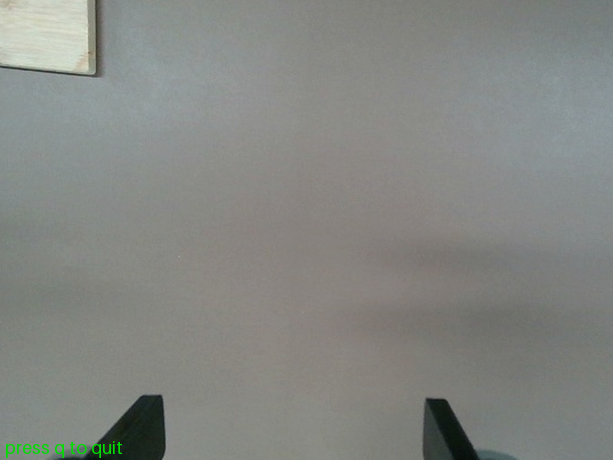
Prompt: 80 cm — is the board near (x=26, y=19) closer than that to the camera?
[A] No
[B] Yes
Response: [B] Yes

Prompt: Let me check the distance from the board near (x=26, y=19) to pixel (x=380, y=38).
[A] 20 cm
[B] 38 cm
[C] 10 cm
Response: [B] 38 cm

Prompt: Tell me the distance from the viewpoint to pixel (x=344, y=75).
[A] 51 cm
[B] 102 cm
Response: [A] 51 cm

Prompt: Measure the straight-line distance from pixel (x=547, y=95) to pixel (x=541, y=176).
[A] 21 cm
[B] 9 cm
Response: [B] 9 cm

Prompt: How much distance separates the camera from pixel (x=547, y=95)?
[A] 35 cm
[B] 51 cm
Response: [B] 51 cm

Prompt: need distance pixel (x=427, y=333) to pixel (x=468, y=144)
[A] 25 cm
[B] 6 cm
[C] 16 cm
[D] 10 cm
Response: [A] 25 cm

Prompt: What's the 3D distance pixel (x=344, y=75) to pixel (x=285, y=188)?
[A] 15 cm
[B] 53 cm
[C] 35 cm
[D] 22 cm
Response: [A] 15 cm

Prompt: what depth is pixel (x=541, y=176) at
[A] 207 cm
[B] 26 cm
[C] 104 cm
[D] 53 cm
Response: [D] 53 cm

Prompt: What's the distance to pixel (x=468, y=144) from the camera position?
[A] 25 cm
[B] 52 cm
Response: [B] 52 cm

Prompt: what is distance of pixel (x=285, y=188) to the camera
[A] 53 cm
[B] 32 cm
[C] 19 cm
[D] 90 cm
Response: [A] 53 cm

